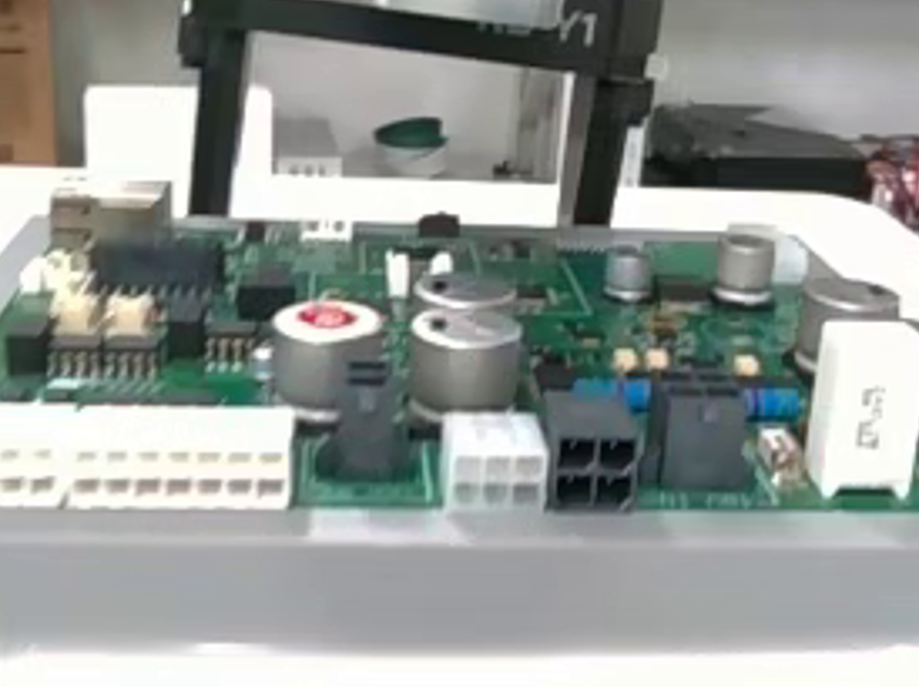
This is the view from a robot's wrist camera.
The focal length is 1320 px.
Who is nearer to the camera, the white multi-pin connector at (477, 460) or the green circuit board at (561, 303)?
The white multi-pin connector.
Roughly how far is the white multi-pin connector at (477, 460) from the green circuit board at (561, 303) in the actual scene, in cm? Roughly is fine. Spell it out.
Nine centimetres.
